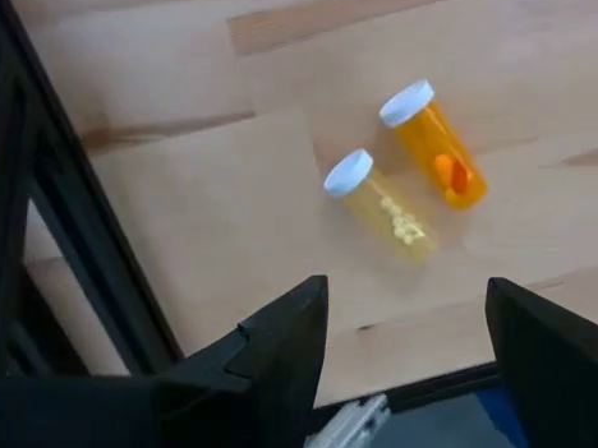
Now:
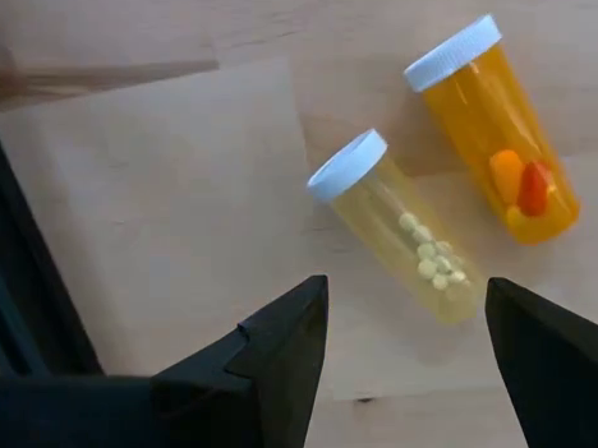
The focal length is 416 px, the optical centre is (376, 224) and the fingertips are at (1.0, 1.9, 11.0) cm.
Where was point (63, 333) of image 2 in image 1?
[152, 313]
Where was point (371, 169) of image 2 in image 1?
[365, 175]
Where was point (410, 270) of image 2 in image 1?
[389, 234]
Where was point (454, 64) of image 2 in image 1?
[410, 112]
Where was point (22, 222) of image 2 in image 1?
[118, 234]
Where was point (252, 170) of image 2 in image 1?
[281, 180]
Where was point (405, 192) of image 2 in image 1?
[383, 184]
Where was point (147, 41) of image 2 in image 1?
[206, 100]
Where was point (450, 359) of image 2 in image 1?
[419, 290]
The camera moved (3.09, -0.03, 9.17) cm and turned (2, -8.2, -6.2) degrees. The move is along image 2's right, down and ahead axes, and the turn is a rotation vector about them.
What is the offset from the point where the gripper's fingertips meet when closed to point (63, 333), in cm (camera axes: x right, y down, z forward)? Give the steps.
Match in image 1: (152, 313)
Lens distortion: small
With the camera's turn undone = (152, 313) rotated by (-2, 8.2, 6.2) degrees = (214, 302)
Disparity in x = 214 - 63 = 151 px
Pixels from centre = 214 - 376 = -162 px
Depth = (focal length * move right - pixels from centre * move ahead) / disparity = (416 * 3.09 - (-162) * 9.17) / 151 = (1285.44 - (-1485.54)) / 151 = 2770.98 / 151 = 18.4 cm
Right of the camera: about -14.1 cm
Down from the camera: about 4.9 cm
Offset = (right, down, depth) - fingertips = (-14.1, 4.9, 18.4) - (1.0, 1.9, 11.0) = (-15.1, 3.0, 7.4) cm
Between the fingers? no
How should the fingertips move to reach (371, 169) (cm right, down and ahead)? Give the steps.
Match in image 1: (365, 175)
Lens distortion: small
With the camera's turn undone = (365, 175) rotated by (-2, 8.2, 6.2) degrees = (429, 192)
Disparity in x = 429 - 371 = 58 px
Pixels from centre = 429 - 376 = 53 px
Depth = (focal length * move right - pixels from centre * move ahead) / disparity = (416 * 3.09 - 53 * 9.17) / 58 = (1285.44 - 486.01) / 58 = 799.43 / 58 = 13.8 cm
Right of the camera = (x - centre x) * depth / focal length = (371 - 376) * 13.8 / 416 = -0.2 cm
Down from the camera = (y - centre y) * depth / focal length = (169 - 224) * 13.8 / 416 = -1.8 cm
Offset = (right, down, depth) - fingertips = (-0.2, -1.8, 13.8) - (1.0, 1.9, 11.0) = (-1.2, -3.7, 2.8) cm
Between the fingers? no
